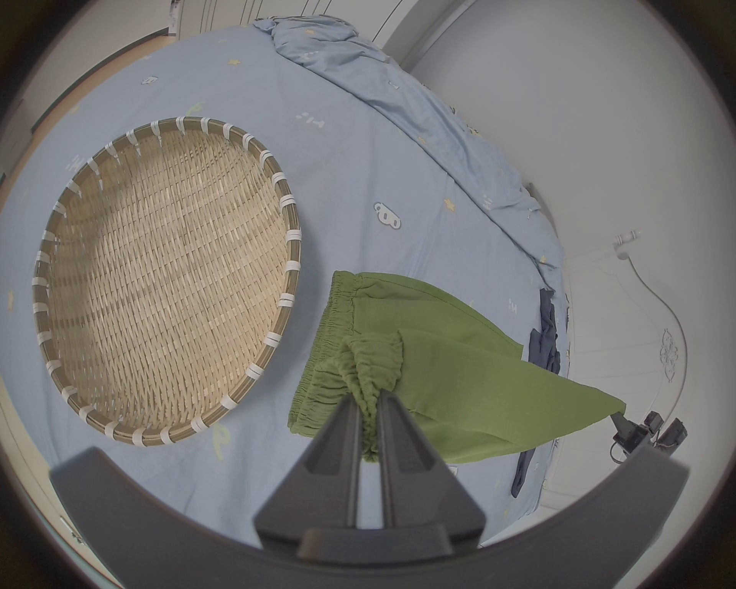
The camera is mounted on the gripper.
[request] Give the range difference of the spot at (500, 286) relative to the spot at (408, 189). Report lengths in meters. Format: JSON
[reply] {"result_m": 0.095}
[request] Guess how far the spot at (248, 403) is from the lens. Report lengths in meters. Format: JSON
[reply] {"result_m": 0.163}
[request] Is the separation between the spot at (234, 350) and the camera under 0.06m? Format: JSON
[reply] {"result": false}
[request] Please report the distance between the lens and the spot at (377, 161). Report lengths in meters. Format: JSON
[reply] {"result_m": 0.319}
